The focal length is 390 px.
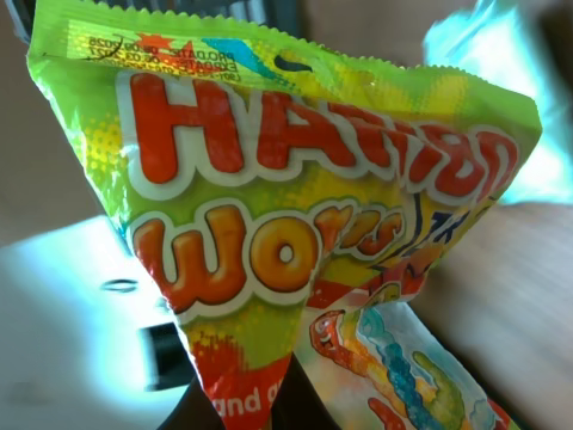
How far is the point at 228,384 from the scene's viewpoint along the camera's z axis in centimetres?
6.7

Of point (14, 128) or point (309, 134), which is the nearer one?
point (309, 134)

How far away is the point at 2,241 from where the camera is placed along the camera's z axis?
0.824 metres

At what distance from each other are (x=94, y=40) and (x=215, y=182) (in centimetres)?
4.3

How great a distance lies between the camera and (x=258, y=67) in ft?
0.287

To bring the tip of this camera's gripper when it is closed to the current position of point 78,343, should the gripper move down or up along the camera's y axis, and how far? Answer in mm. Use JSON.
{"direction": "down", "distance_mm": 619}

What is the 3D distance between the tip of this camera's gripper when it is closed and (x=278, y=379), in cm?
2.9

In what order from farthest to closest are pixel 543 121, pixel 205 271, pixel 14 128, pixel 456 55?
1. pixel 14 128
2. pixel 456 55
3. pixel 543 121
4. pixel 205 271

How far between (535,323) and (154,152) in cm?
33.0

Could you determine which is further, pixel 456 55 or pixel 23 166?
pixel 23 166

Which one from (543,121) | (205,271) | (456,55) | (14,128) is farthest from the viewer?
(14,128)

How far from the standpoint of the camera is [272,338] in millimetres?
70

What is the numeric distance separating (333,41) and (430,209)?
354 mm

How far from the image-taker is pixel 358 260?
0.096 meters

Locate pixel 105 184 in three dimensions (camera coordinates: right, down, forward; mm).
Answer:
(-32, -5, 66)

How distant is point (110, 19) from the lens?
80mm

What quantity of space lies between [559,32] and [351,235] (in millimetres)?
209

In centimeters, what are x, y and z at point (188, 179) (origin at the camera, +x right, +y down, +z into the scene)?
(-1.7, -0.6, 6.7)

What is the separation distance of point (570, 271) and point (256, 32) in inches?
10.54

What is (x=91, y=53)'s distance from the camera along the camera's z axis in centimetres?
7.6

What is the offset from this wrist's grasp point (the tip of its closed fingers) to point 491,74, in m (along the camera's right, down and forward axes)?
(0.124, -0.115, 0.135)

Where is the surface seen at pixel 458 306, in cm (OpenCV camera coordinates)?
(16.2, 8.6, 38.0)

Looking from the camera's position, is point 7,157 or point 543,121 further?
point 7,157

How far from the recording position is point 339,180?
7.7 centimetres

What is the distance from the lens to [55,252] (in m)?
1.552

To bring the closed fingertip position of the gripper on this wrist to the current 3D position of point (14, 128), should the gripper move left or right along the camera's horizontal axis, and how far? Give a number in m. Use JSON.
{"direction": "left", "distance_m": 0.535}

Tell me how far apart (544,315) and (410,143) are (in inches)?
10.81
